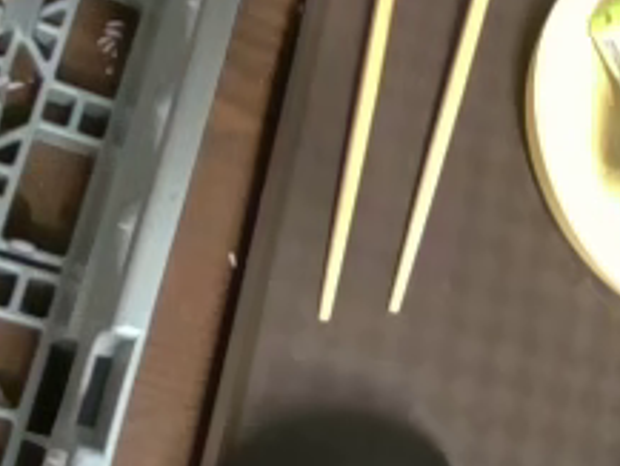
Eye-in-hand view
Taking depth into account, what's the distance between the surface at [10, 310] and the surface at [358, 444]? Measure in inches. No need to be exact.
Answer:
6 inches
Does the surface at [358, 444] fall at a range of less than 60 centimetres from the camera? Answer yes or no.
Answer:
yes
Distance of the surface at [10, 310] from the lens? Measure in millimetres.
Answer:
310 millimetres
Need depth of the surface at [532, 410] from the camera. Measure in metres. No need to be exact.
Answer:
0.40 metres
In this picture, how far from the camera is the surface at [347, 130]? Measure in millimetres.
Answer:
385 millimetres
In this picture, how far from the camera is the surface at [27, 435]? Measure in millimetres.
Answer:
307 millimetres
